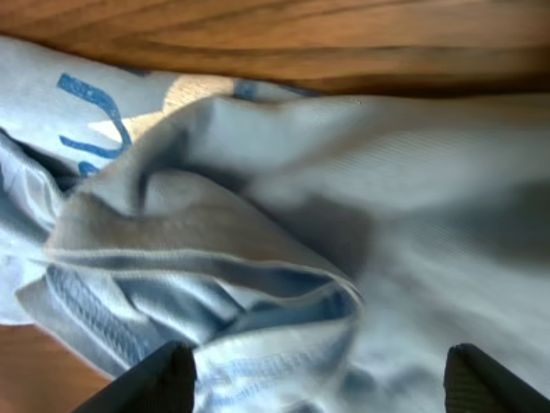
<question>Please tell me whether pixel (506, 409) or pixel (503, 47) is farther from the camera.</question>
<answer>pixel (503, 47)</answer>
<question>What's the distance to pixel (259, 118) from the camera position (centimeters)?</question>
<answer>13.9</answer>
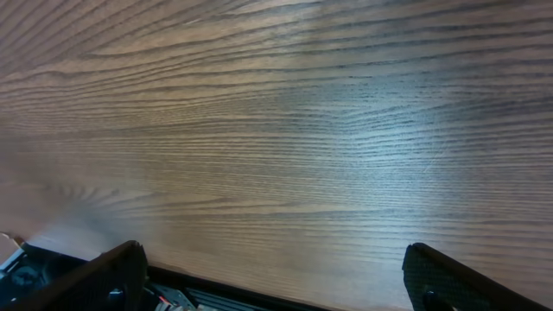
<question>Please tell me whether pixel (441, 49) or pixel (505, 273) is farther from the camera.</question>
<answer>pixel (505, 273)</answer>
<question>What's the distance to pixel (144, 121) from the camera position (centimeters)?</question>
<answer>26.2</answer>
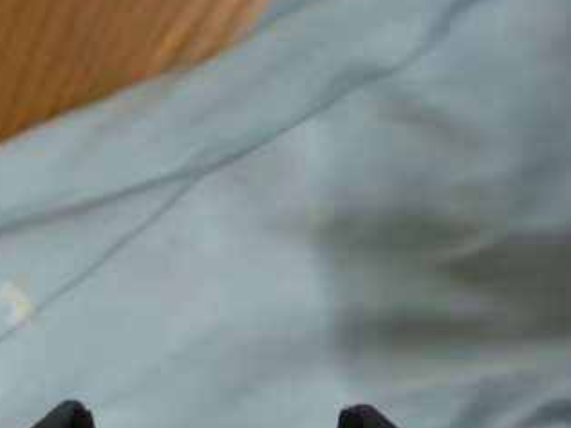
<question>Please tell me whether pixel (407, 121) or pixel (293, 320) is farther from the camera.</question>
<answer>pixel (293, 320)</answer>
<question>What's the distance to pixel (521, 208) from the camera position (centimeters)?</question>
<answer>18.4</answer>
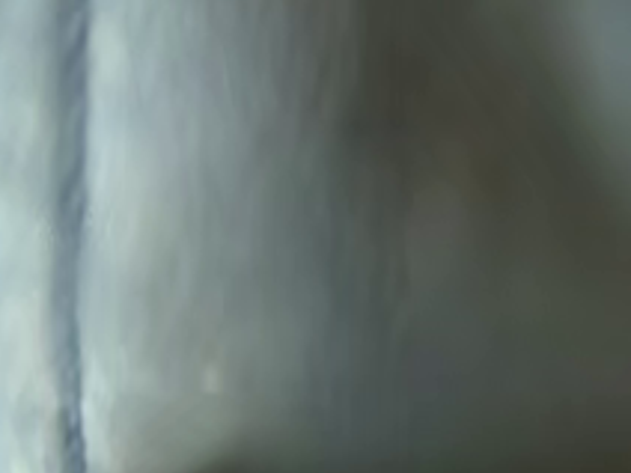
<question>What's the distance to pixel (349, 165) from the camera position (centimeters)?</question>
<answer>11.7</answer>
